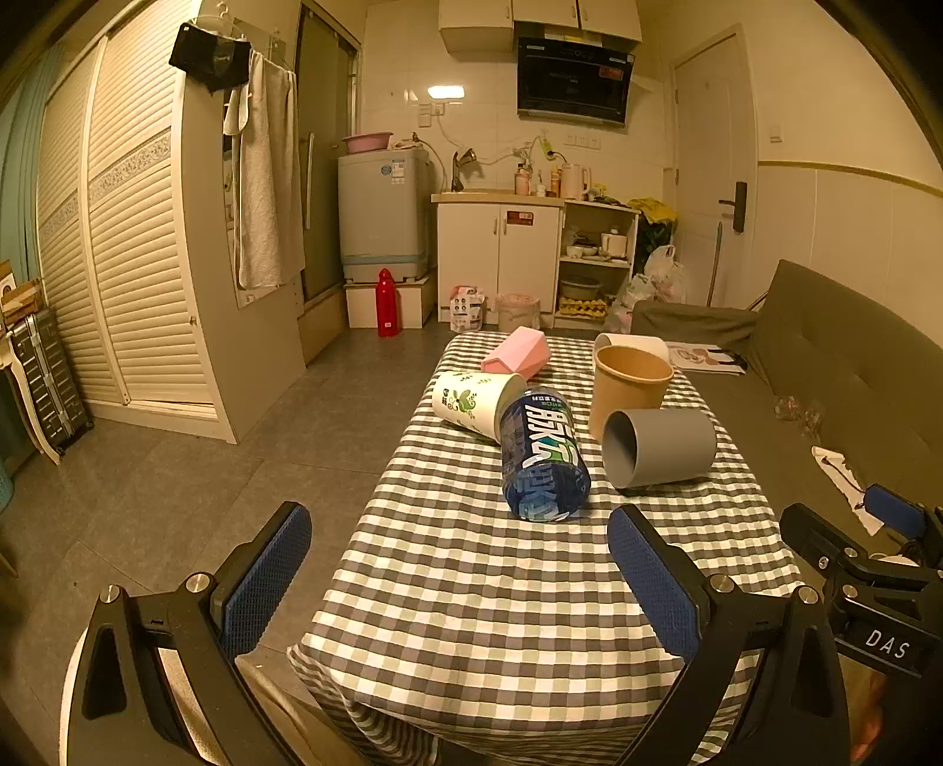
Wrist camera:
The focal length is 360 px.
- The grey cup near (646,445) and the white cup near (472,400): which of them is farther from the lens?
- The white cup.
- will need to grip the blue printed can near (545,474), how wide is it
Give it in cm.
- 5.8 centimetres.
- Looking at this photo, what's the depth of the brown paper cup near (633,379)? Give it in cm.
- 30.4 centimetres.
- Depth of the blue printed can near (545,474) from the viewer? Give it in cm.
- 24.6 centimetres.
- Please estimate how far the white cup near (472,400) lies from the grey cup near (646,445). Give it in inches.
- 6.4 inches.
